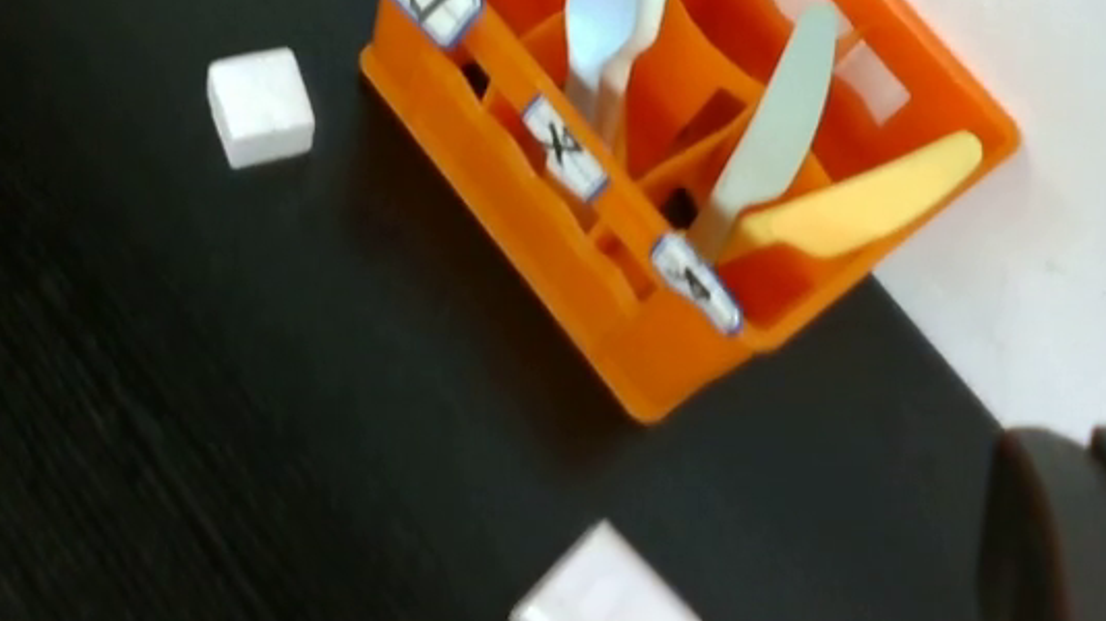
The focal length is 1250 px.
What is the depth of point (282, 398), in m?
0.469
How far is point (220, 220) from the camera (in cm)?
48.7
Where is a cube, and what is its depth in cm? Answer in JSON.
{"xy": [257, 92], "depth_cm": 48.8}
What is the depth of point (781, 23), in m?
0.510
